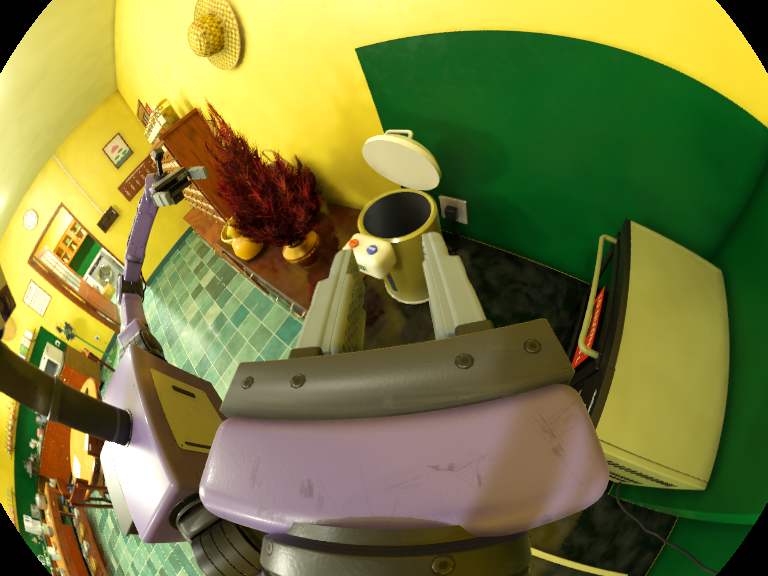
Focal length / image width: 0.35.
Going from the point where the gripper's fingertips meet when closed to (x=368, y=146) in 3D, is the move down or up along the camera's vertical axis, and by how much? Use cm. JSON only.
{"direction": "up", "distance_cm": 26.8}

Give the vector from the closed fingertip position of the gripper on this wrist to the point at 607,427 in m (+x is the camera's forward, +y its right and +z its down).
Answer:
(0.045, 0.253, 0.176)

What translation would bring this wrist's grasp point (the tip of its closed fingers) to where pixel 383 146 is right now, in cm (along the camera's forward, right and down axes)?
(30.5, -0.5, -25.5)

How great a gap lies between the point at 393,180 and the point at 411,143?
167mm

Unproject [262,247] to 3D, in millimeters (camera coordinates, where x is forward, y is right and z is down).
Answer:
(1083, -539, -180)

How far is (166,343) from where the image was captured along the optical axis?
7.437 ft

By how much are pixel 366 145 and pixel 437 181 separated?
0.16 m

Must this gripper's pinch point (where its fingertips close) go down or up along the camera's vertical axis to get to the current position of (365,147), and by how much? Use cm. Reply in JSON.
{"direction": "up", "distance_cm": 27.1}

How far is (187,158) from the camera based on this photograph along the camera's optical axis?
1.14 metres

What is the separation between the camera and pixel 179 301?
2596 mm

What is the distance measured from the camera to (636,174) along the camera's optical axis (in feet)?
0.98

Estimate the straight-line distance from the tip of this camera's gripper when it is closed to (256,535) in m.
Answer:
0.35

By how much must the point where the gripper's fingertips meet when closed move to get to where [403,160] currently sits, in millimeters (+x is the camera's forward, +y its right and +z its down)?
(328, 34, -236)

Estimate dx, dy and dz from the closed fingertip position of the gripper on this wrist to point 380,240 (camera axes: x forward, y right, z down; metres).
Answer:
(0.363, -0.011, -0.078)

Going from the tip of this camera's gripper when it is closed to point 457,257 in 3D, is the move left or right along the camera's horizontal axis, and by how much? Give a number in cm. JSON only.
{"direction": "right", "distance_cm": 2.8}

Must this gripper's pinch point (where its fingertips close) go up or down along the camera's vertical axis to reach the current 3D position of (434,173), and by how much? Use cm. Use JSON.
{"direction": "up", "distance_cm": 20.8}

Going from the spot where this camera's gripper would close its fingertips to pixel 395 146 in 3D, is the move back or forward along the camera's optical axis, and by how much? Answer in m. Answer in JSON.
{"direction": "forward", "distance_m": 0.288}

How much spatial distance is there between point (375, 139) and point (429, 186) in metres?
0.16

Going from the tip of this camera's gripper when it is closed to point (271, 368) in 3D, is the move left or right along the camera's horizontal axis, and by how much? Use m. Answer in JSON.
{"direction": "left", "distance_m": 0.038}

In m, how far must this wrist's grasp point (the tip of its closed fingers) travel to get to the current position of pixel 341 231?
0.86
